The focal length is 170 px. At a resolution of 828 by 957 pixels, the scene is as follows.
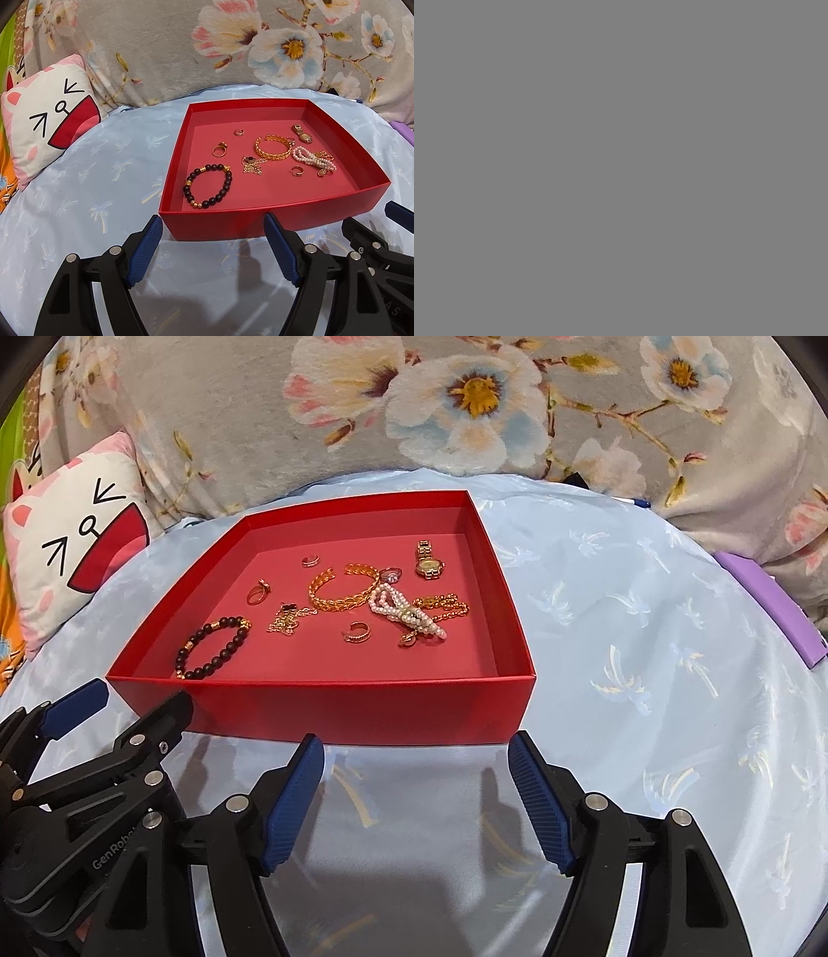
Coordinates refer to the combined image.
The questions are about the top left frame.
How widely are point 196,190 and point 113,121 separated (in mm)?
335

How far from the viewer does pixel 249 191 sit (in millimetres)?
189

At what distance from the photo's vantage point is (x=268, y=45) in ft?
1.076

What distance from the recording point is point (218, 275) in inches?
4.72

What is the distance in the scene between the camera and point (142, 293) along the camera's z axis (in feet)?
0.355

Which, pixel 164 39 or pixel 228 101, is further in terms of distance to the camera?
pixel 164 39

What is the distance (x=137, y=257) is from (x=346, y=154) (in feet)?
0.895

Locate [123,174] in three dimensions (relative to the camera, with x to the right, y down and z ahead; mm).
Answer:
(-131, 10, 243)

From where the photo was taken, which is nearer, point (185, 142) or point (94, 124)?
point (185, 142)

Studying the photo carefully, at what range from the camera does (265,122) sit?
30.8 cm

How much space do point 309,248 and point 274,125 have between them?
0.272 m

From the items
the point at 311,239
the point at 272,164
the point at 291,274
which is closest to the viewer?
the point at 291,274

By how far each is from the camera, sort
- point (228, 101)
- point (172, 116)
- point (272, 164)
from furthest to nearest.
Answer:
point (172, 116), point (228, 101), point (272, 164)

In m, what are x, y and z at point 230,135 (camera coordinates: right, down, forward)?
(0.040, -0.055, 0.286)

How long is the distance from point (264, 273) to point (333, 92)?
54.4 centimetres

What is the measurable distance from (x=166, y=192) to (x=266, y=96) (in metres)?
0.336

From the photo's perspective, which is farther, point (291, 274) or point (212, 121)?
point (212, 121)

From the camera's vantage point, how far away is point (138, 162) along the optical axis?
262 millimetres

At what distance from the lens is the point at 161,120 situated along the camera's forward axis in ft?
1.194

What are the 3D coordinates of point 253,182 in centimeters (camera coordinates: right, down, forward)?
(5.5, 1.8, 19.8)

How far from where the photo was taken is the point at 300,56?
0.331 meters

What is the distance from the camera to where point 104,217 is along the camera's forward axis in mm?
178

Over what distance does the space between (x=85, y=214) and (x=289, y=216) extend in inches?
9.63
